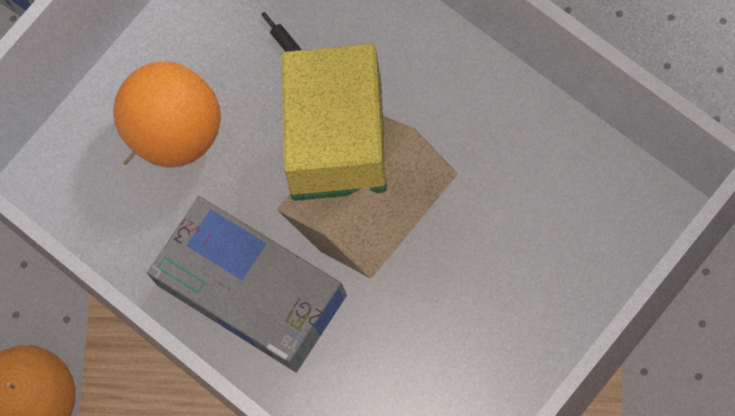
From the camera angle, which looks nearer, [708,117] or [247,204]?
[708,117]

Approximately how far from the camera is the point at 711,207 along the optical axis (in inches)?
45.70

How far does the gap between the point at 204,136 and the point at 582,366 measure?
29.1cm

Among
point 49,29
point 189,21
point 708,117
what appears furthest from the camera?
point 189,21

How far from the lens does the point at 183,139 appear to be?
49.88 inches

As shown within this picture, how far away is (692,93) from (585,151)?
0.079 m

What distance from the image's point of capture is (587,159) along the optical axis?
129.6 cm

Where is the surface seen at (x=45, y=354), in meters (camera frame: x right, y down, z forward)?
(-0.198, 0.090, 1.253)

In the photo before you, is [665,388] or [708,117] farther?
[665,388]

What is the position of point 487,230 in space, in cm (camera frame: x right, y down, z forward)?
(7.6, 1.4, 129.0)

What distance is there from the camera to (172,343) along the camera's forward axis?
1.169 meters

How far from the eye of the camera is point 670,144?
1.244 meters

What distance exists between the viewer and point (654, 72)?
131.1cm

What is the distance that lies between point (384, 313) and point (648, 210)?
0.178 m

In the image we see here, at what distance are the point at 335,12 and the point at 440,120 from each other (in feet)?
0.336

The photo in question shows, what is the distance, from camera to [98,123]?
4.372 ft

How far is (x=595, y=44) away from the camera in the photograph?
46.96 inches
